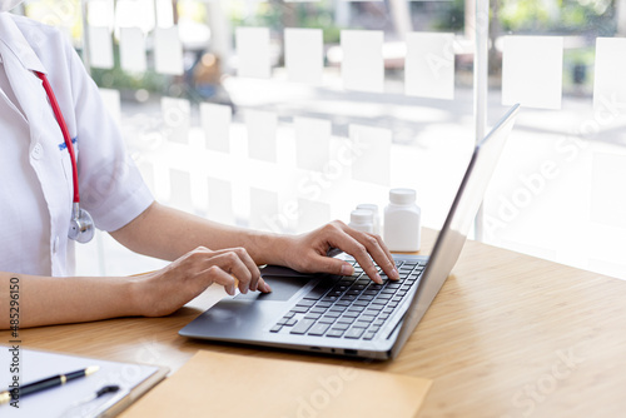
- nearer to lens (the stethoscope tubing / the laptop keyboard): laptop keyboard
